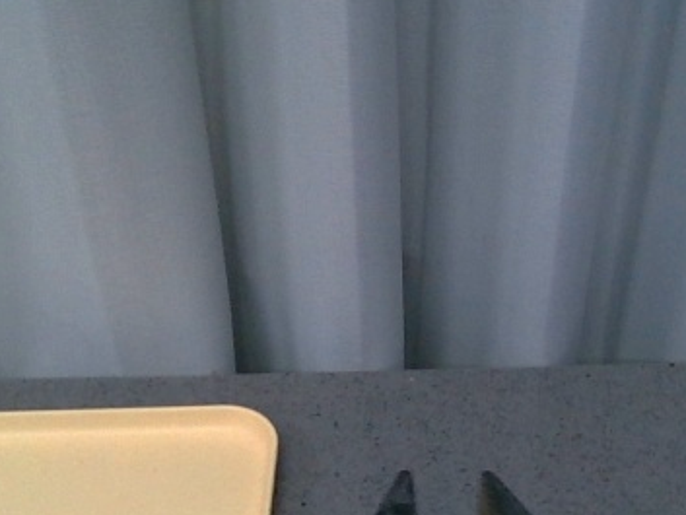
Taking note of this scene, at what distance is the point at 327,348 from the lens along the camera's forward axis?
499mm

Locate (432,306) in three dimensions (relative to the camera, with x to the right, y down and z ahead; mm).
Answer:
(60, 33, 517)

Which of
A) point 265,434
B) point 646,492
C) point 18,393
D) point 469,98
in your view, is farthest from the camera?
point 18,393

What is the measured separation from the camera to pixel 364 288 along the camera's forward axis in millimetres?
475

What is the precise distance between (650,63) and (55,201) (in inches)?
13.46

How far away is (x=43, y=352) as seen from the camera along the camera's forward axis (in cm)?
49.3

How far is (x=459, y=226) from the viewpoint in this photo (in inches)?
19.22

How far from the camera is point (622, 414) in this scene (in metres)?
0.449

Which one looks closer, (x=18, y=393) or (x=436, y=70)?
(x=436, y=70)

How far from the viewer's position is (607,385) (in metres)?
0.476

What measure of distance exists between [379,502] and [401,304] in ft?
0.482

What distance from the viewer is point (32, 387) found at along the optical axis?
0.491 meters

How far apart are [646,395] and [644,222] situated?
0.108 m

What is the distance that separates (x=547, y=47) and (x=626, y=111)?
0.068m

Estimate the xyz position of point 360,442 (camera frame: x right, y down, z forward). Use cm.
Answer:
(1.0, 10.6, 43.5)

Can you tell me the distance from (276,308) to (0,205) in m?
0.172

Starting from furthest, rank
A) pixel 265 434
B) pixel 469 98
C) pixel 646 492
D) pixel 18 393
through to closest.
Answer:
pixel 18 393 → pixel 469 98 → pixel 265 434 → pixel 646 492

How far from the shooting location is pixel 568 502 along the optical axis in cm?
38.4

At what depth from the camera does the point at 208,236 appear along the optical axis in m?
0.464

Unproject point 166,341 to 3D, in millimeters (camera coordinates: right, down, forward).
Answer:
(-110, 53, 483)

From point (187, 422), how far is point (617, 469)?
0.789 feet

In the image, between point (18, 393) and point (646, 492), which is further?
point (18, 393)

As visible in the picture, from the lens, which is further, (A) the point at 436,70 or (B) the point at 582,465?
(A) the point at 436,70
